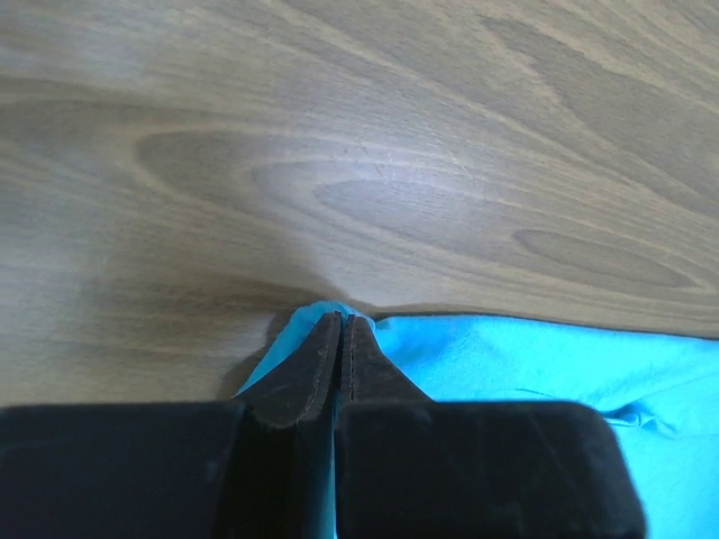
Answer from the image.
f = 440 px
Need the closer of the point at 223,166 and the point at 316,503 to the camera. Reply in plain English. The point at 316,503 is nearer the lens.
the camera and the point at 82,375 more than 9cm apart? yes
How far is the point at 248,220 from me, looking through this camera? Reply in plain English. Looks like 15cm.
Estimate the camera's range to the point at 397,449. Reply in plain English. 3cm from the camera.
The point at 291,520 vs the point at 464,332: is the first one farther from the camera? no
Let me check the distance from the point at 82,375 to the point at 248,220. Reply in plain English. My estimate is 7cm.
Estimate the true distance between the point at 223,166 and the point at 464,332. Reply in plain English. Roughly 12cm.
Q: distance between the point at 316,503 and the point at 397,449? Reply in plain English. I get 5cm.
